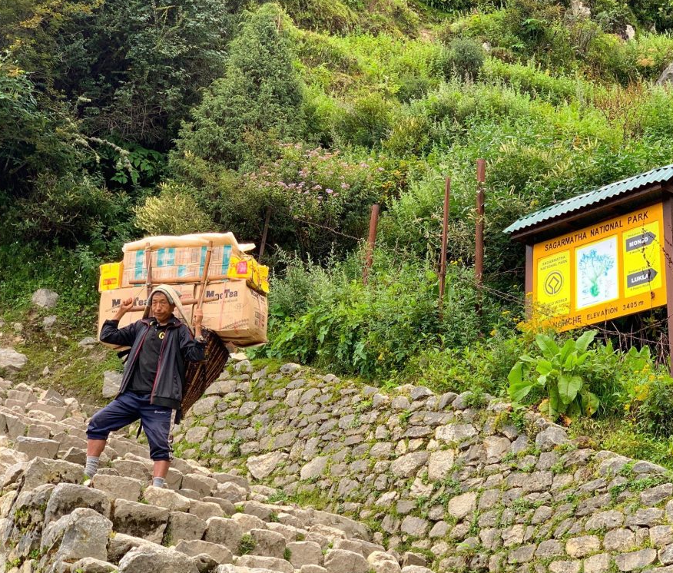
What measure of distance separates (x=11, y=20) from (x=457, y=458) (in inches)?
532

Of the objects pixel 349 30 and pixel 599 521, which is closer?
pixel 599 521

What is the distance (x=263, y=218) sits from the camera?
16272mm

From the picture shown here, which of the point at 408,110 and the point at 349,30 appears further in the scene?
the point at 349,30

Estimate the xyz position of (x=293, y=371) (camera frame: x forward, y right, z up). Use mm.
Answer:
(12824, -612, -1218)

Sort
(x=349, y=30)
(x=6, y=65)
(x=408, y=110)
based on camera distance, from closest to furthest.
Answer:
1. (x=6, y=65)
2. (x=408, y=110)
3. (x=349, y=30)

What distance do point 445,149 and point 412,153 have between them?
2.20 ft

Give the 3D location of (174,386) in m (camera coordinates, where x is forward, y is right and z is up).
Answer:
(7.46, -1.36, -0.84)

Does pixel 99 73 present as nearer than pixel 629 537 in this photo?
No

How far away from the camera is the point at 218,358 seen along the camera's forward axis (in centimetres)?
866

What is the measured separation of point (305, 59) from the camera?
81.3 feet

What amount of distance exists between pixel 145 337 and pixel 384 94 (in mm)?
15748

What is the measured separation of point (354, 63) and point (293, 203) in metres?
10.4

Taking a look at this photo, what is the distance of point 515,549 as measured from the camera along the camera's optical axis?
8.67 meters

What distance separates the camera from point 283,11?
85.5 feet

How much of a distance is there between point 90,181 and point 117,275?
9456 millimetres

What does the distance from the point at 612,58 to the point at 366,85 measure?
26.9ft

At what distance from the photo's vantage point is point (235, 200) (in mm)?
16001

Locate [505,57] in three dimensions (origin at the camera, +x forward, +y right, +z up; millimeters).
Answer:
(26424, 4943, 6702)

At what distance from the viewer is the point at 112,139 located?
64.8 ft

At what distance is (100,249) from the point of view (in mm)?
17629

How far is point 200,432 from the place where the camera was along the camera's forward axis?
1271 centimetres

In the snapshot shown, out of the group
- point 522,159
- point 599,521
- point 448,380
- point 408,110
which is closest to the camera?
point 599,521
